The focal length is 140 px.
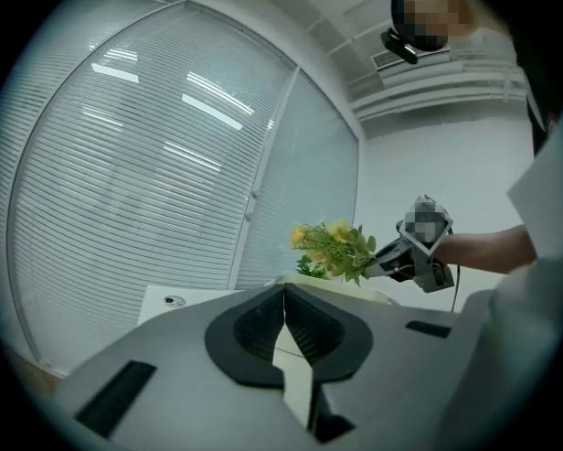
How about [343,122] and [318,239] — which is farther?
[343,122]

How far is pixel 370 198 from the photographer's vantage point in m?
1.327

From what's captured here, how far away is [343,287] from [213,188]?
0.612 metres

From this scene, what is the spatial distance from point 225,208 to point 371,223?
1358 mm

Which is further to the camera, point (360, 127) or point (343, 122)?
point (360, 127)

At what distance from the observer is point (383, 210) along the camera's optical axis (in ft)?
3.940

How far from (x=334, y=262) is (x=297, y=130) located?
0.839m

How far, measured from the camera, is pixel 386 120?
1.338m

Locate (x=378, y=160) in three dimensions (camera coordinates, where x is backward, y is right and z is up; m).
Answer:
(-1.348, 1.169, 0.778)

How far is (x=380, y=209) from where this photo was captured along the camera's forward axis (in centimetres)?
122.5

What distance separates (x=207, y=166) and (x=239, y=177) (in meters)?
0.143

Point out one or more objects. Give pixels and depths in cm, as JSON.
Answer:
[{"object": "flowers", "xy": [333, 245], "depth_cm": 26.1}]

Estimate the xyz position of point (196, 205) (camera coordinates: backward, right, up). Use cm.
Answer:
(-46.5, -31.4, 7.3)

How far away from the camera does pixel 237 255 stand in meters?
0.560

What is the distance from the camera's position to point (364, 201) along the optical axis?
4.471 feet

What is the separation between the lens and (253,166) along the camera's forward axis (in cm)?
59.9

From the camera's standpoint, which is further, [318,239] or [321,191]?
[321,191]

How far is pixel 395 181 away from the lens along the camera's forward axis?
3.836 ft
